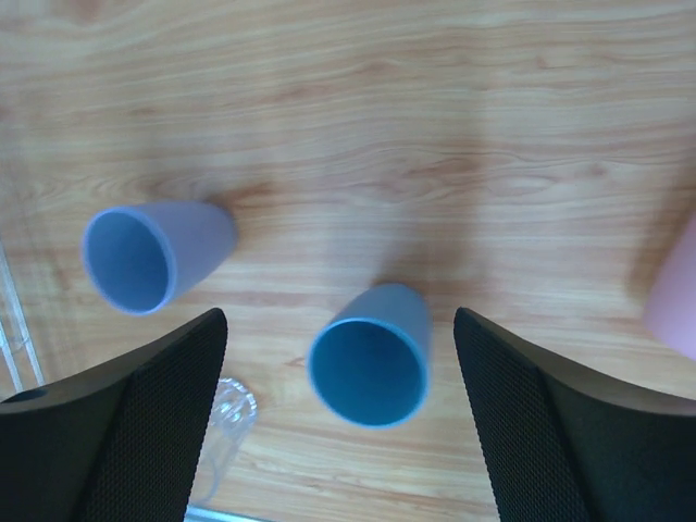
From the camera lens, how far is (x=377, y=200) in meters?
0.34

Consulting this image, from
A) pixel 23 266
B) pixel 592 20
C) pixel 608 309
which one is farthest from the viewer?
pixel 23 266

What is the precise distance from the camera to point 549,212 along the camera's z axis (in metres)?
0.30

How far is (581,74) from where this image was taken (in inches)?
10.83

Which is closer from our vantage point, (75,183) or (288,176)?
(288,176)

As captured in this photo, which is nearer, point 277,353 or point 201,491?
point 277,353

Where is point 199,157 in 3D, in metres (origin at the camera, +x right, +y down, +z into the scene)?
(-0.127, -0.090, 0.372)

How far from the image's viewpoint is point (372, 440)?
1.316ft

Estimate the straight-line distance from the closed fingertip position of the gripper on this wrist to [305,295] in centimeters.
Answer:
23.3

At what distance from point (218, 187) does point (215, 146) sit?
3.6 centimetres

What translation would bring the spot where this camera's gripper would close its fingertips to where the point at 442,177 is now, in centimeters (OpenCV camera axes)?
(7.6, -8.2, 16.9)

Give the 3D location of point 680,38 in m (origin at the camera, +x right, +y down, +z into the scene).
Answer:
(0.207, -0.135, 0.256)

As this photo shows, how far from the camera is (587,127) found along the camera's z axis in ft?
0.93

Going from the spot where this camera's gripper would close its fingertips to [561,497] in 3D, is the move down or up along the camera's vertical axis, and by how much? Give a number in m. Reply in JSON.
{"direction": "down", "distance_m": 0.024}

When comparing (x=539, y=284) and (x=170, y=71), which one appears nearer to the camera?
(x=539, y=284)

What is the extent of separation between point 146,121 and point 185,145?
45mm

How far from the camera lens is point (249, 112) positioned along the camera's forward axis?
1.140 feet

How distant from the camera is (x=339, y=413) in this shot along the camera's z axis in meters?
0.28

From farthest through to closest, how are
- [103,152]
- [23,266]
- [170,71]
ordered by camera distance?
[23,266], [103,152], [170,71]

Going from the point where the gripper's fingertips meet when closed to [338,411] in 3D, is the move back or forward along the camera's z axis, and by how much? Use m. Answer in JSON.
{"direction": "forward", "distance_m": 0.128}

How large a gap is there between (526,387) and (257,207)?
311mm

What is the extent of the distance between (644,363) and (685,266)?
0.337 feet

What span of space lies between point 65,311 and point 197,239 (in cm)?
27.1

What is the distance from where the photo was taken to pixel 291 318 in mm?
390

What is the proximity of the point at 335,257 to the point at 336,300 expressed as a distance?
0.130 feet

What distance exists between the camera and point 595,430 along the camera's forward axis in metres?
0.07

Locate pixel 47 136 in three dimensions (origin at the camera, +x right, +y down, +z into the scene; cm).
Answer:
(-29.5, -12.2, 41.4)
